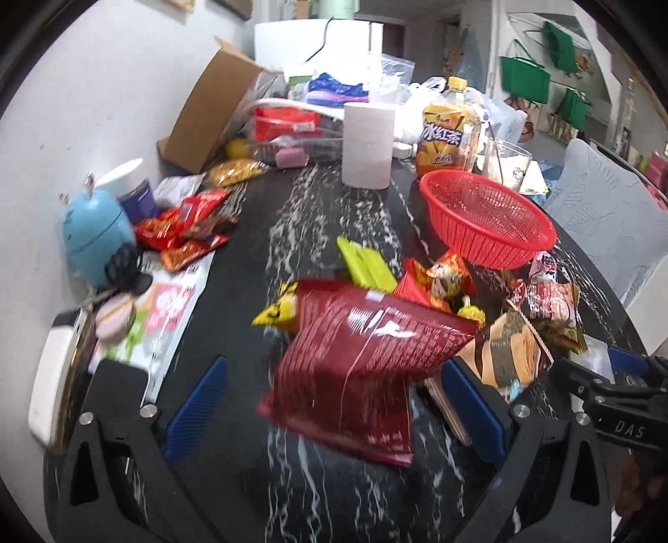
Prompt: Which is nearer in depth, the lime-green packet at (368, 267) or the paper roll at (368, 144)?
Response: lime-green packet

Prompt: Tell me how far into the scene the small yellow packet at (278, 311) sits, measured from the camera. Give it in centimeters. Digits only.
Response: 15.3

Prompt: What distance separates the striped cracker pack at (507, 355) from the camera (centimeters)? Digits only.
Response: 14.2

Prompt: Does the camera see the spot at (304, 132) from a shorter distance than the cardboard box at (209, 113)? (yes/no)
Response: No

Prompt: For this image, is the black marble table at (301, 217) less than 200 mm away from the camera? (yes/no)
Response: No

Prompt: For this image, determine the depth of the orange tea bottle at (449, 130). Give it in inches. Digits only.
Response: 12.5

